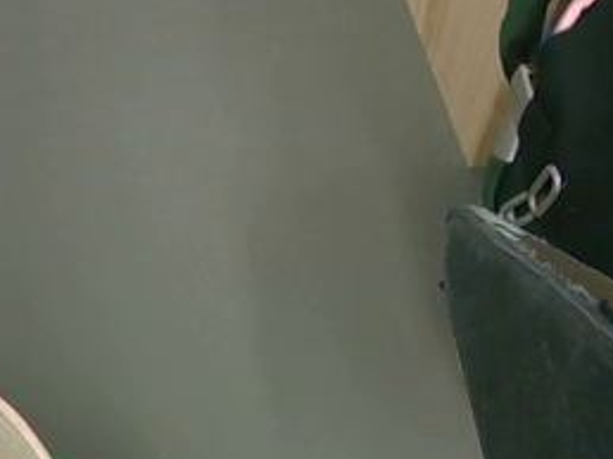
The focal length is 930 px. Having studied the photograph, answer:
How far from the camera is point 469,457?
0.468m

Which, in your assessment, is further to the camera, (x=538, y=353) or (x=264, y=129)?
(x=264, y=129)

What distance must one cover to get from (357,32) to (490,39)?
13.1 cm

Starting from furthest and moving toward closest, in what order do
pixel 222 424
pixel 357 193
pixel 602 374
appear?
pixel 357 193 > pixel 222 424 > pixel 602 374

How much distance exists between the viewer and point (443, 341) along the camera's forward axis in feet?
1.635

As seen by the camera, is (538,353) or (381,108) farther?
(381,108)

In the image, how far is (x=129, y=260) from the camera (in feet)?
1.656

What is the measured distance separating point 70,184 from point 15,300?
0.257 feet

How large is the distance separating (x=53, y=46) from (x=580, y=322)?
53.3cm

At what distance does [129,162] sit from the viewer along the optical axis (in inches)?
21.24

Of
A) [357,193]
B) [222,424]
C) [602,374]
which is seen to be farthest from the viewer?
[357,193]

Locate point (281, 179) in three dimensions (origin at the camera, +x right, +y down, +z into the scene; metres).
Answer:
(-0.015, -0.029, 0.543)

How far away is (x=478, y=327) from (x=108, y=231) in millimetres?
398

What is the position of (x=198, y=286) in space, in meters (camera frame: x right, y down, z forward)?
(-0.059, 0.030, 0.501)

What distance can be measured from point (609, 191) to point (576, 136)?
0.022 m

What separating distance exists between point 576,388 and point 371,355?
1.264ft

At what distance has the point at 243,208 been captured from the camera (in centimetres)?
53.0

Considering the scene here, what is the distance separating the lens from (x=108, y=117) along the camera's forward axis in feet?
1.824

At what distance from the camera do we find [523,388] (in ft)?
0.403

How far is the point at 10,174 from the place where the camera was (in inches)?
20.76

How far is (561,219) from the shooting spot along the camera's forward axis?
1.060 ft

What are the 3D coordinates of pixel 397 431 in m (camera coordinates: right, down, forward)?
(0.042, 0.095, 0.470)
